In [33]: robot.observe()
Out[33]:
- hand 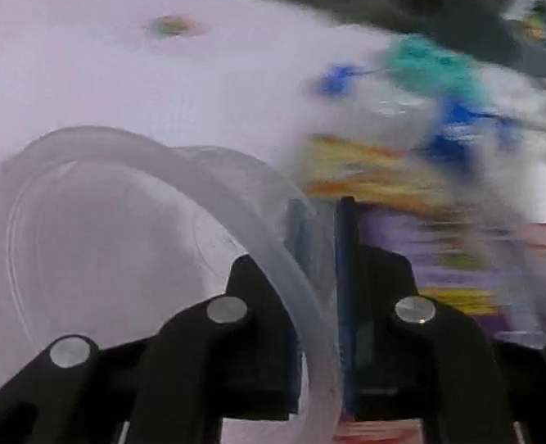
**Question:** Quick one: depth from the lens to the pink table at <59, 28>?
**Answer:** 421 millimeters

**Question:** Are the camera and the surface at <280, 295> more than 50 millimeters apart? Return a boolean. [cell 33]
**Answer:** True

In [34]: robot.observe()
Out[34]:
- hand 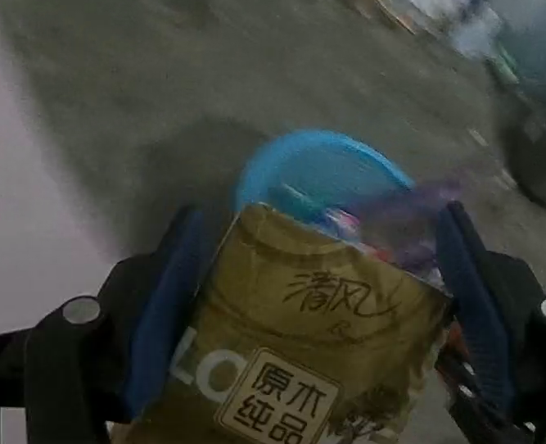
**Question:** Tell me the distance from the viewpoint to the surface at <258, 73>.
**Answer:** 901 millimeters

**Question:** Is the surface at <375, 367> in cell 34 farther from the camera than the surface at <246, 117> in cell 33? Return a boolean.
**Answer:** False

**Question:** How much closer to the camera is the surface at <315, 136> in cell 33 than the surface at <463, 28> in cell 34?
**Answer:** 702 millimeters

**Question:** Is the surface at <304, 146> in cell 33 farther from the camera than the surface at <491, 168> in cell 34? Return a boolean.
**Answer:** False

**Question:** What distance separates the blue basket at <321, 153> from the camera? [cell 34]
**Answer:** 640 millimeters

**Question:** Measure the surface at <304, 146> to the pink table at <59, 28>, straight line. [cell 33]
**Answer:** 258 millimeters

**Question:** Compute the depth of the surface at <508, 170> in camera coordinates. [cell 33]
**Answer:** 416 millimeters

